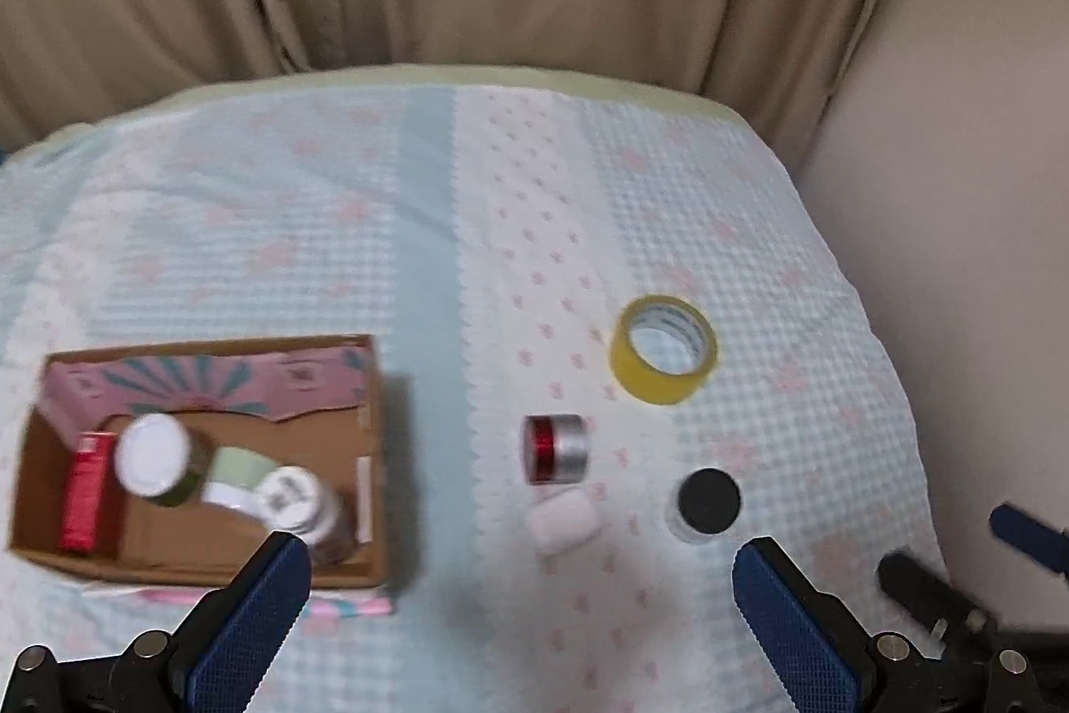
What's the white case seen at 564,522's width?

0.05 m

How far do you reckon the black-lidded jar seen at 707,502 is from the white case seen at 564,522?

0.10 m

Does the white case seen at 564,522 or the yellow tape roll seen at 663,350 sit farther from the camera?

The yellow tape roll

